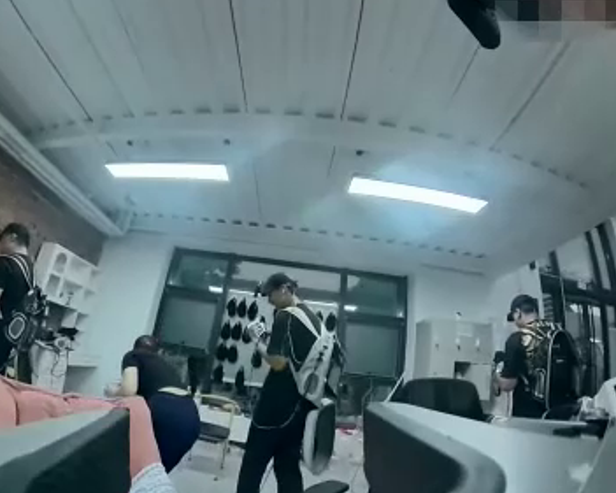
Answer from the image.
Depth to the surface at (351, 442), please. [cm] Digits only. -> 252
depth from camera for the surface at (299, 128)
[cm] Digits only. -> 197
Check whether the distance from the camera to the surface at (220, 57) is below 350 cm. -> yes
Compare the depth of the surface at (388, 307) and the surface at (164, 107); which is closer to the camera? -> surface at (164, 107)
